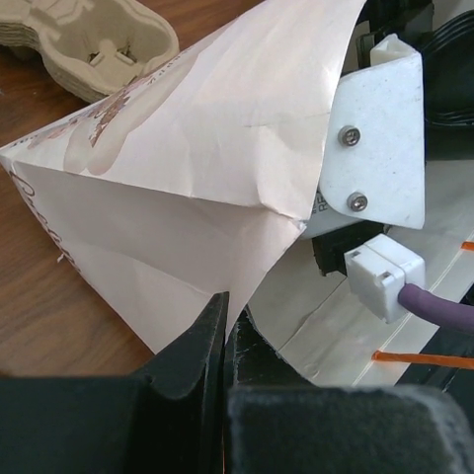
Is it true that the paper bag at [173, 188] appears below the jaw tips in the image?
No.
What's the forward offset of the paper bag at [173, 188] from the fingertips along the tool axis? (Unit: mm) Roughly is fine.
14 mm.
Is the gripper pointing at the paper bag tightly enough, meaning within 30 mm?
No.
